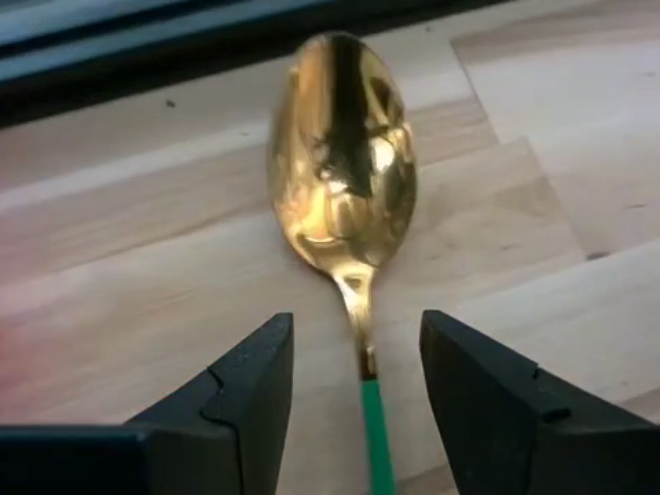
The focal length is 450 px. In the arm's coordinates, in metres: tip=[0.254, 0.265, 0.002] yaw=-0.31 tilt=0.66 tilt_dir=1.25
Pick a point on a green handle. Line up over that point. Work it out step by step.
Green handle: at (371, 393)
Where the gripper would land: (358, 332)
Error right in the image ≈ 0.003 m
Error up in the image ≈ -0.015 m
Image right, in the arm's axes = (cos(yaw), sin(yaw)) = (cos(-0.31), sin(-0.31)) = (0.952, -0.305)
Image up, in the arm's axes = (-sin(yaw), cos(yaw)) = (0.305, 0.952)
Move = error right × image right + error up × image up = 0.003 × (0.952, -0.305) + (-0.015) × (0.305, 0.952) = (-0.002, -0.015) m
Target = tip + move = (0.254, 0.265) + (-0.002, -0.015) = (0.252, 0.250) m
Length of the move = √((-0.002)² + (-0.015)²) = 0.015 m
Lined up already (within 0.02 m)? 0.015 < 0.02, so yes
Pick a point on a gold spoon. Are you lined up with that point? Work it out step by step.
Gold spoon: at (340, 149)
Where the gripper would land: (358, 332)
Error right in the image ≈ -0.005 m
Error up in the image ≈ 0.045 m
Image right, in the arm's axes = (cos(yaw), sin(yaw)) = (cos(-0.31), sin(-0.31)) = (0.952, -0.305)
Image up, in the arm's axes = (-sin(yaw), cos(yaw)) = (0.305, 0.952)
Move = error right × image right + error up × image up = -0.005 × (0.952, -0.305) + 0.045 × (0.305, 0.952) = (0.009, 0.044) m
Target = tip + move = (0.254, 0.265) + (0.009, 0.044) = (0.263, 0.309) m
Length of the move = √(0.009² + 0.044²) = 0.045 m
Lined up (within 0.02 m)? 0.045 ≥ 0.02, so no
